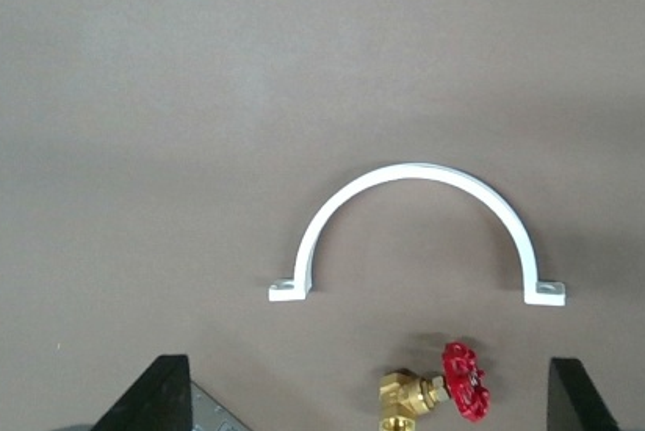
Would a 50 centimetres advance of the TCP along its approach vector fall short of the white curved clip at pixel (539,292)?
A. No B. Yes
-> A.
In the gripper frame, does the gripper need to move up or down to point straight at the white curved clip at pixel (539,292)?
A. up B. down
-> B.
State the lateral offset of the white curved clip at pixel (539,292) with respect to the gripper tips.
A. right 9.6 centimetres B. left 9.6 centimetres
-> A.
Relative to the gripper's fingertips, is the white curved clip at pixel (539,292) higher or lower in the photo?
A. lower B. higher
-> B.
